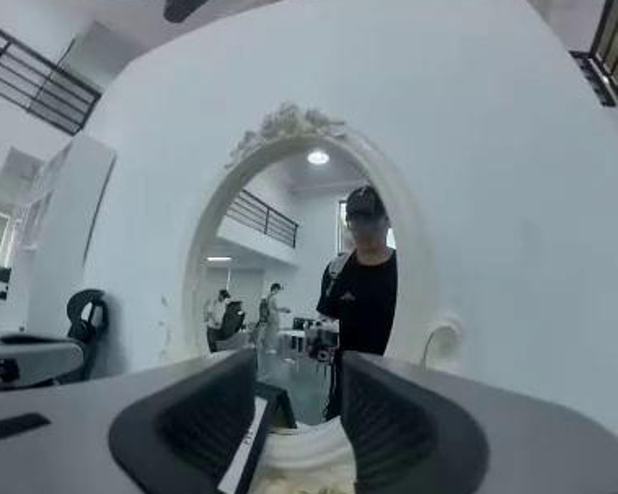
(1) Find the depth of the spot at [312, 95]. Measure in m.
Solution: 0.545 metres
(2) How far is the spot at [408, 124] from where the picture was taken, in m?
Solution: 0.421 metres
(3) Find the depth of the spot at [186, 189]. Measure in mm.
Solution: 681 millimetres
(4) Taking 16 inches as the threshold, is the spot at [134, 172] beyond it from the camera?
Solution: yes
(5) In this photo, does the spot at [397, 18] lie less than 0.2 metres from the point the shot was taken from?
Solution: no
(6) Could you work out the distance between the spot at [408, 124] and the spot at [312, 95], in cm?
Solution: 26.1 centimetres
